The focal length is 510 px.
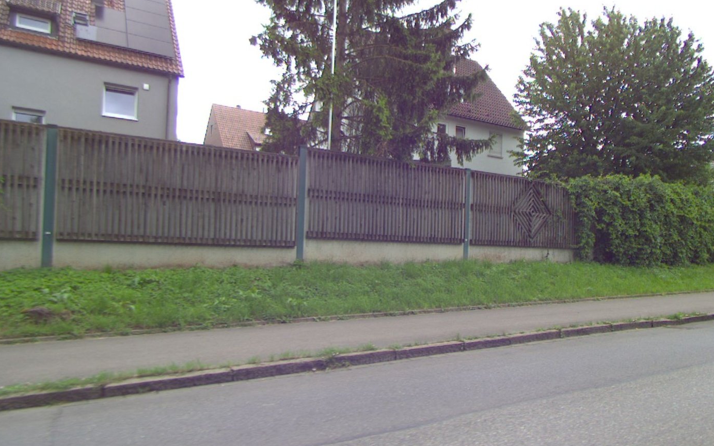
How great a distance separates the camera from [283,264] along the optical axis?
38.2 feet

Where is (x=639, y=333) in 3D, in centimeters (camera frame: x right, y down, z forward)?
(507, 190, 887)

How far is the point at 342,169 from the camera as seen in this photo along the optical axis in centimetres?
1246

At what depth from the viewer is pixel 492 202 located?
14.8 metres

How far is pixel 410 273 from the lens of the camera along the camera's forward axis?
12.1 m

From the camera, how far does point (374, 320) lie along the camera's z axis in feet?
29.4

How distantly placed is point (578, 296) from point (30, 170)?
40.4 ft

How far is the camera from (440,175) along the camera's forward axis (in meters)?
13.9

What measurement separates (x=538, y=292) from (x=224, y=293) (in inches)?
292

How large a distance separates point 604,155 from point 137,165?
19.4 meters

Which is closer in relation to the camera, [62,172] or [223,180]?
[62,172]

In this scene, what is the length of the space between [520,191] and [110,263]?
1121cm

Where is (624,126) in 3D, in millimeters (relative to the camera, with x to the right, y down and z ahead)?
(11709, -4070, 21867)

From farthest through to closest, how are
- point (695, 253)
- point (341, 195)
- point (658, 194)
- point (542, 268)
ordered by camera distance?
1. point (695, 253)
2. point (658, 194)
3. point (542, 268)
4. point (341, 195)

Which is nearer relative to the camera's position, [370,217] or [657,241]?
[370,217]

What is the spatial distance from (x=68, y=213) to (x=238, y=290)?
3.48 meters

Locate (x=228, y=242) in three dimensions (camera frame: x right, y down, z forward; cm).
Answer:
(-279, 41, 1119)

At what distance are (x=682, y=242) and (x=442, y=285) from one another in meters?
12.0

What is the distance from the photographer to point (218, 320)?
8.52 metres

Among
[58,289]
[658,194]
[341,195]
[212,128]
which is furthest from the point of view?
[212,128]

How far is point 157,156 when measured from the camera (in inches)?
414

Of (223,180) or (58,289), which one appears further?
(223,180)

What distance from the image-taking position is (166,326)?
804 cm
